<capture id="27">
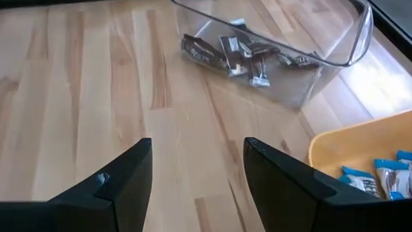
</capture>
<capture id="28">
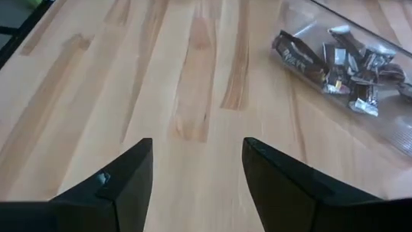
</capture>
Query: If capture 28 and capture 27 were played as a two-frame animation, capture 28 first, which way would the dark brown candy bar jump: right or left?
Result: Left.
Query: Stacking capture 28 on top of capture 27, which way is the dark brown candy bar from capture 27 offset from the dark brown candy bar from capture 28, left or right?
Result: Left.
